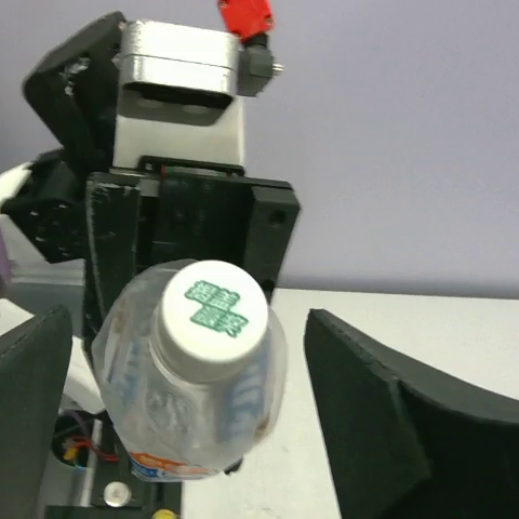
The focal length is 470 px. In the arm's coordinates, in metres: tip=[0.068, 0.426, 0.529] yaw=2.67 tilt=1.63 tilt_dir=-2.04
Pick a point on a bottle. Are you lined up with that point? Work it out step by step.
Bottle: pixel (188, 346)
Going straight down, the gripper lands at: (187, 316)
Gap right in the image ≈ 0.000 m
Gap up in the image ≈ -0.020 m
Image right, in the arm's axes = (cos(yaw), sin(yaw)) = (cos(2.67), sin(2.67)) = (-0.891, 0.454)
Image up, in the arm's axes = (-sin(yaw), cos(yaw)) = (-0.454, -0.891)
Move = gap right * image right + gap up * image up = 0.000 * (-0.891, 0.454) + (-0.020) * (-0.454, -0.891) = (0.009, 0.018) m
Target = tip + move = (0.068, 0.426) + (0.009, 0.018) = (0.077, 0.444) m
Distance to move = sqrt(0.009^2 + 0.018^2) = 0.02012 m
Lined up (within 0.02 m)? 0.02012 >= 0.02, so no
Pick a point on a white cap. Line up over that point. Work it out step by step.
White cap: pixel (211, 314)
Going straight down, the gripper lands at: (187, 316)
Gap right in the image ≈ 0.006 m
Gap up in the image ≈ -0.012 m
Image right, in the arm's axes = (cos(yaw), sin(yaw)) = (cos(2.67), sin(2.67)) = (-0.891, 0.454)
Image up, in the arm's axes = (-sin(yaw), cos(yaw)) = (-0.454, -0.891)
Move = gap right * image right + gap up * image up = 0.006 * (-0.891, 0.454) + (-0.012) * (-0.454, -0.891) = (0.000, 0.013) m
Target = tip + move = (0.068, 0.426) + (0.000, 0.013) = (0.068, 0.439) m
Distance to move = sqrt(0.000^2 + 0.013^2) = 0.013 m
Lined up already (within 0.02 m)? 0.013 < 0.02, so yes
